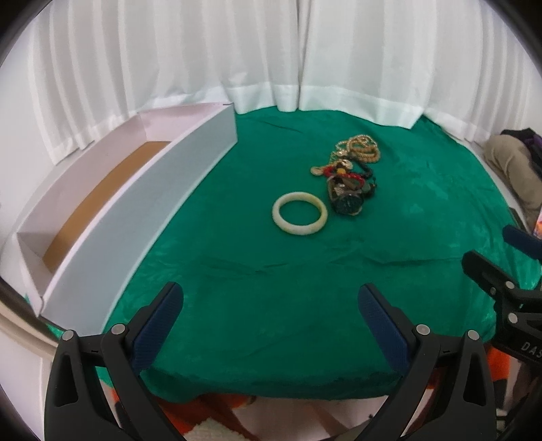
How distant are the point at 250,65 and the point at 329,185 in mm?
449

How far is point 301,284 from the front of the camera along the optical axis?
0.650 feet

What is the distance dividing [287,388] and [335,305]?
89 millimetres

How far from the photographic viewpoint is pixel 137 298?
0.19 m

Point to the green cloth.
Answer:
[271,277]

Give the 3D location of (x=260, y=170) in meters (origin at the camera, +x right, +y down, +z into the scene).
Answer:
(-0.013, -0.086, 0.328)

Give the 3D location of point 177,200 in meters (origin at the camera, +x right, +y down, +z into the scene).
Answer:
(-0.132, -0.034, 0.281)

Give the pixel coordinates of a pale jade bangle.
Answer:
(299,217)

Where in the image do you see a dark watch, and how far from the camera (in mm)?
(348, 203), 252 mm

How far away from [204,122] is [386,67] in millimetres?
498

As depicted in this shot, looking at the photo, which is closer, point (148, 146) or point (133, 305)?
point (133, 305)

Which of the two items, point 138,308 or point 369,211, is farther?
point 369,211

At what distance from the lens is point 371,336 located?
0.507 feet

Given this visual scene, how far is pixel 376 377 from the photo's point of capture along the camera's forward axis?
0.425 ft

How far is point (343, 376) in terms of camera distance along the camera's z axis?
0.14m

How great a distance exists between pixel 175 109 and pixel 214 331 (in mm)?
419

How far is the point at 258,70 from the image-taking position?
0.47 m

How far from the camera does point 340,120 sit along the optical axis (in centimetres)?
47.7

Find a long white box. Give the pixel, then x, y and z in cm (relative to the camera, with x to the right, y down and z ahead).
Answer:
[111,203], at (-16.6, -2.3, 17.3)

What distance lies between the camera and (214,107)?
0.34 meters

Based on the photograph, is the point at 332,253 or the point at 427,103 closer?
the point at 332,253
